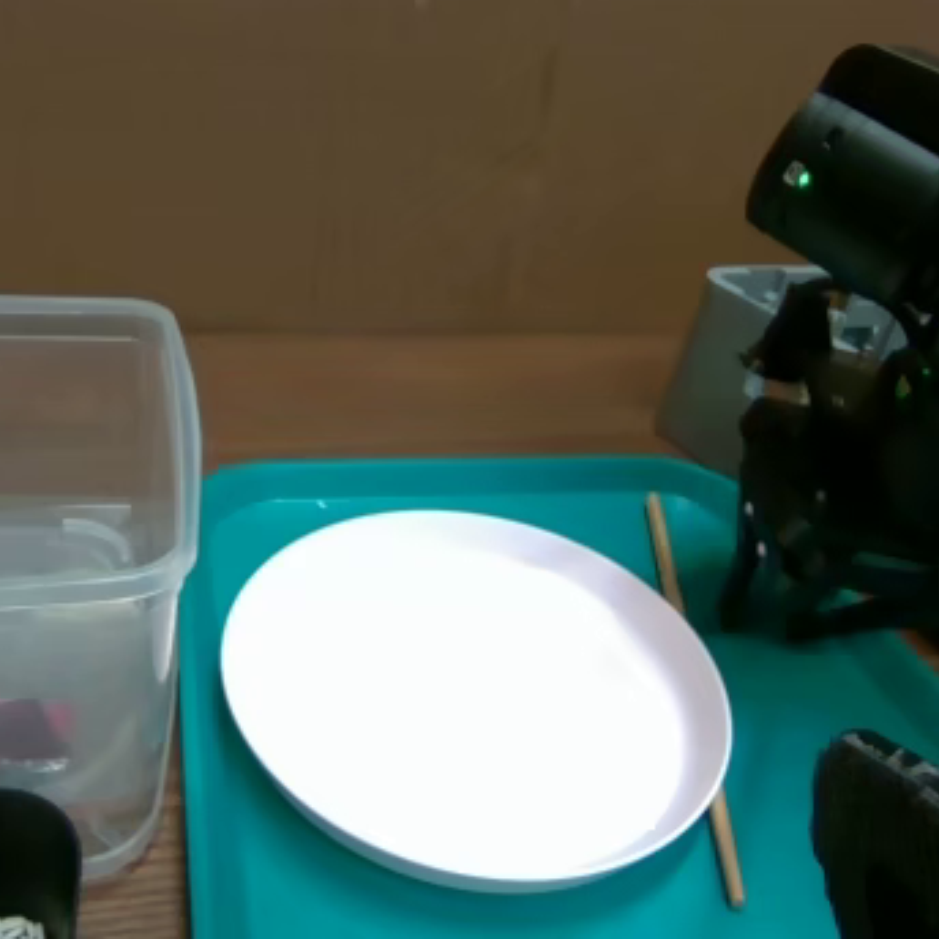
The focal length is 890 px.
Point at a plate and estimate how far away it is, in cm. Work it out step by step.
Pixel: (476, 691)
Endpoints: (226, 619), (718, 783)
Apparent size = √((718 - 226)² + (783 - 619)²) = 519 px
Actual size ≈ 18.1 cm
Distance = focal length × actual size / apparent size = 890 × 18.1 / 519 = 31.0 cm
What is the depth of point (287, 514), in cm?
42.5
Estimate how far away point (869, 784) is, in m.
0.09
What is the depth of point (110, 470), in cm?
38.9
